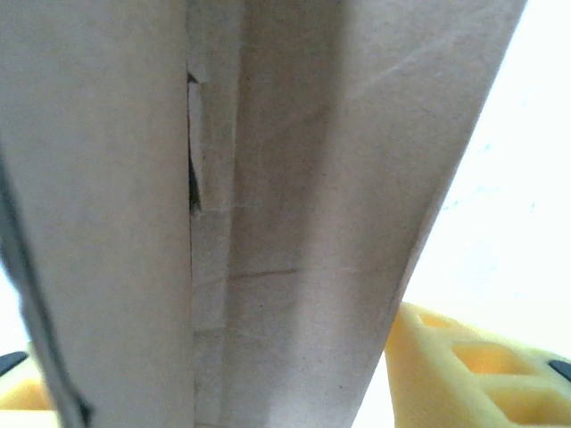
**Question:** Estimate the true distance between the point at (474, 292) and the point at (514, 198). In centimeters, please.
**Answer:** 6.4 centimeters

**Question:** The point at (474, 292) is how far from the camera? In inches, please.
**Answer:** 8.7 inches

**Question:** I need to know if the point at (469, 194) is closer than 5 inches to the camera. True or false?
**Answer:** false

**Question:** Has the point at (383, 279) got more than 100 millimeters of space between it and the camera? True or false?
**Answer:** false

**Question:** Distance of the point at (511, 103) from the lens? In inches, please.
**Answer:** 8.1 inches

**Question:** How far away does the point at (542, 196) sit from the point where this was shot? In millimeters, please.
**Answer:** 192 millimeters

